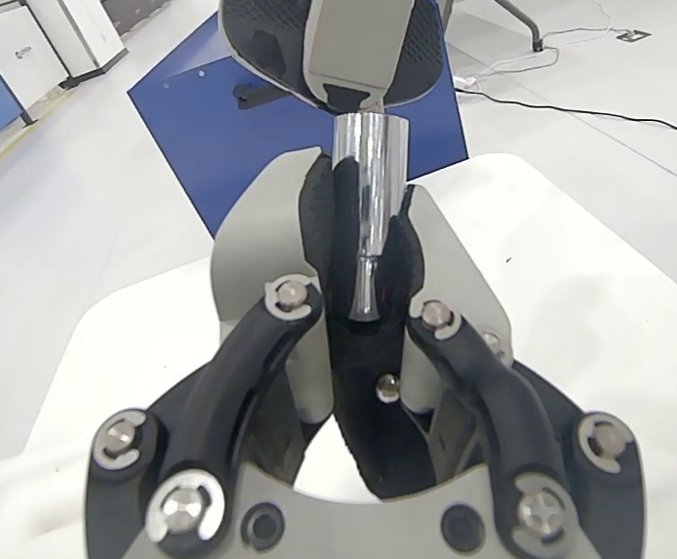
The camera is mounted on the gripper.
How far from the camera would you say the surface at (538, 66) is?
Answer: about 2.16 meters
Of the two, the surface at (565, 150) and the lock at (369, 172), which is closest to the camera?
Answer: the lock at (369, 172)
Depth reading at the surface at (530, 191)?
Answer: about 0.51 meters
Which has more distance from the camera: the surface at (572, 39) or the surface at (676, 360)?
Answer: the surface at (572, 39)
